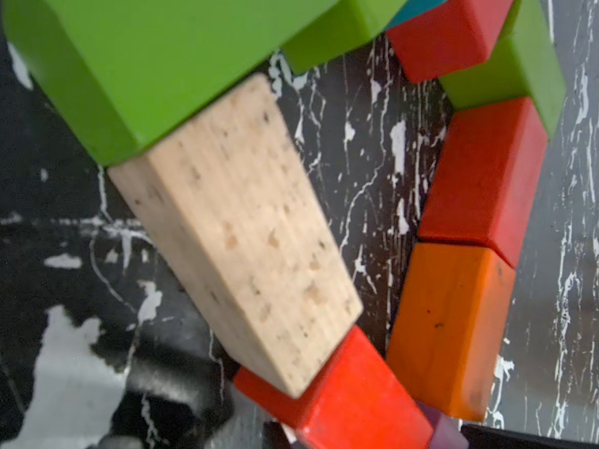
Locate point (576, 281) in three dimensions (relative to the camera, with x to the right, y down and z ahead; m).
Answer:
(0.226, 0.047, 0.337)

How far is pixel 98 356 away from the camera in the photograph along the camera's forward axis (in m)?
0.07

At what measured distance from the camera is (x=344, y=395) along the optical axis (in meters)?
0.09

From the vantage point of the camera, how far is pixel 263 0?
6.6cm

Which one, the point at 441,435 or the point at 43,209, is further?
the point at 441,435

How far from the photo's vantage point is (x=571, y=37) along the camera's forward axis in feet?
0.95

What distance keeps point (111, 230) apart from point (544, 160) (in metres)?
0.28

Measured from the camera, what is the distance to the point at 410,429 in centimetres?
10.8

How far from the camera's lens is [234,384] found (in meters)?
0.10

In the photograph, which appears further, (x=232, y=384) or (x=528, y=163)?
(x=528, y=163)

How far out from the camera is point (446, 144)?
0.17 metres

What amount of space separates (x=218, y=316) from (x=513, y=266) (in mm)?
127

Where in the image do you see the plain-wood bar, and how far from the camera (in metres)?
(242, 234), 0.065 metres

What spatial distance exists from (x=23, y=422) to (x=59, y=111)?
6.2 cm

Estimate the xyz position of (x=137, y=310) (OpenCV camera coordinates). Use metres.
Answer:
(-0.040, 0.020, 0.078)

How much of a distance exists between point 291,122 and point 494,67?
0.301 ft

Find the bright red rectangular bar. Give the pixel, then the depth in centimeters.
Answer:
(356, 421), 9.0 centimeters

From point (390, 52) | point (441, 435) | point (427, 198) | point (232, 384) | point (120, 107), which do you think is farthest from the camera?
point (427, 198)

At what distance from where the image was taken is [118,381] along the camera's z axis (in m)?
0.07
